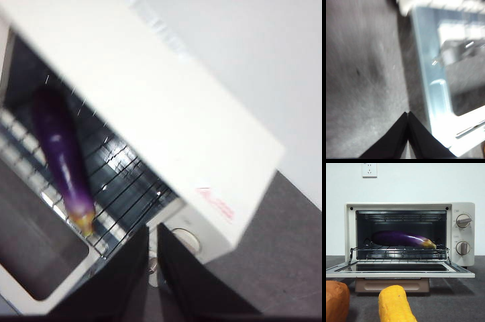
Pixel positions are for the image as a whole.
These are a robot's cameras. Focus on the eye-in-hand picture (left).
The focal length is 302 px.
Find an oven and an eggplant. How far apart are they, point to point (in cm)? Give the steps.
Oven: at (153, 100), depth ≈ 34.9 cm
Eggplant: at (62, 158), depth ≈ 35.4 cm
Offset in the image plane ≈ 12.5 cm
Depth offset = 35.4 - 34.9 = 0.5 cm
Distance = sqrt(offset in the image plane^2 + depth offset^2) = sqrt(12.5^2 + 0.5^2) = 12.5 cm
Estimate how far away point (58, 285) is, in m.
0.393
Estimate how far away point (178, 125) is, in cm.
34.6
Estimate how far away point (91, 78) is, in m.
0.319
